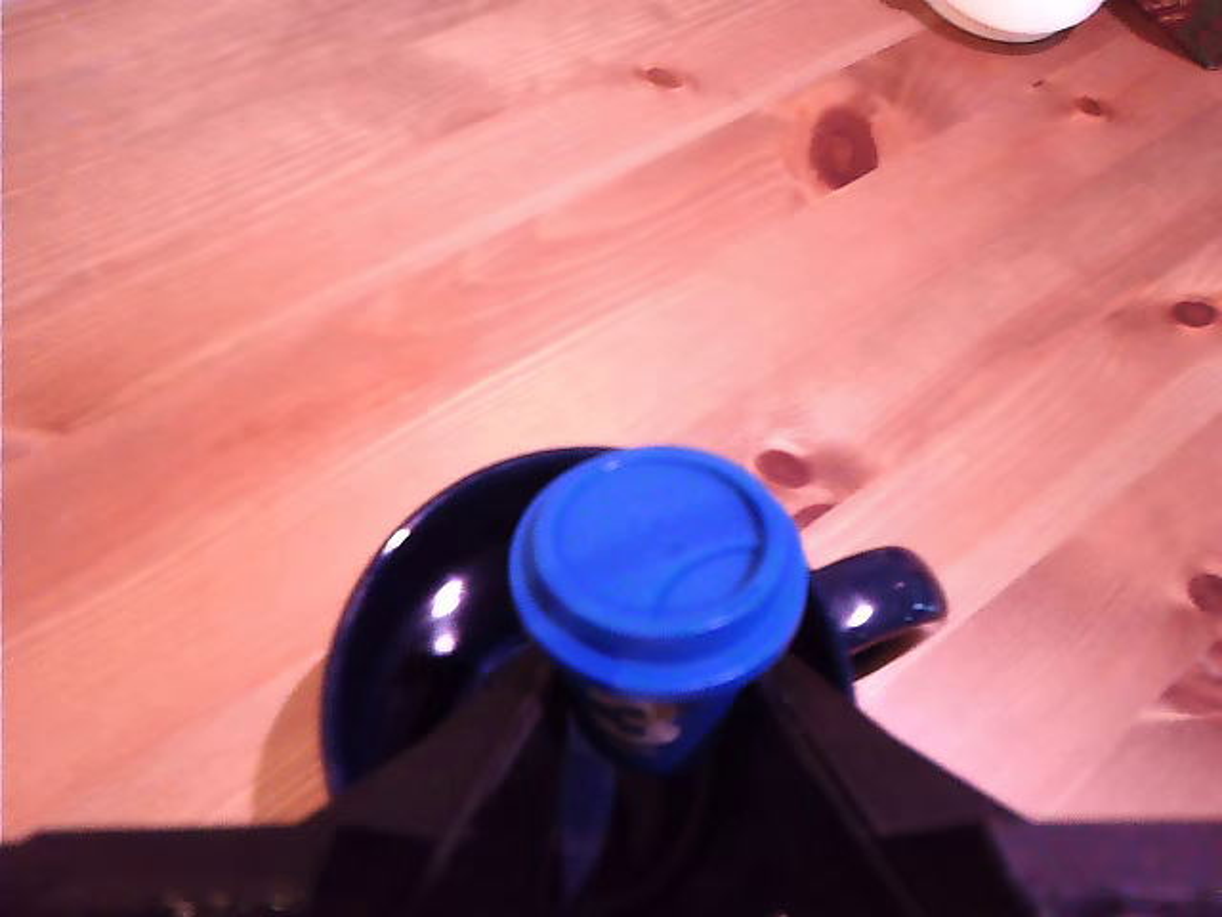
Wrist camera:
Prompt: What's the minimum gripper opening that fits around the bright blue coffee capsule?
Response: 0.030 m

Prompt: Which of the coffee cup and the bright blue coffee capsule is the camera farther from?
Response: the coffee cup

